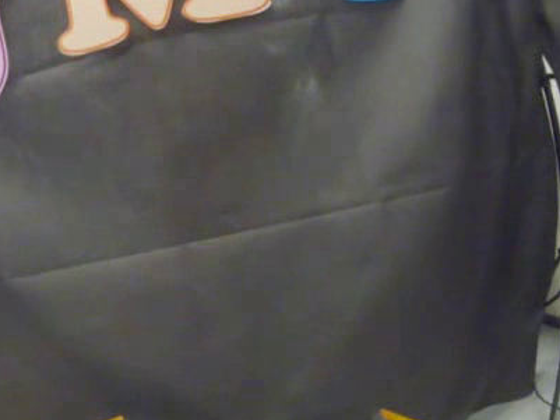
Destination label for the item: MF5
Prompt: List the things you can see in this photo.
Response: A dark creased sheet, parts of colourful letters at the top, black cables at the right, and yellow-orange tips at the bottom edge.

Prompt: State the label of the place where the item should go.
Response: MF5

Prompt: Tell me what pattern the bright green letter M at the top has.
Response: The M is peach-orange, not green.

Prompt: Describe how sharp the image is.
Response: Somewhat soft and blurry.

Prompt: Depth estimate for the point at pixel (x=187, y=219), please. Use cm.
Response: 74.2 cm.

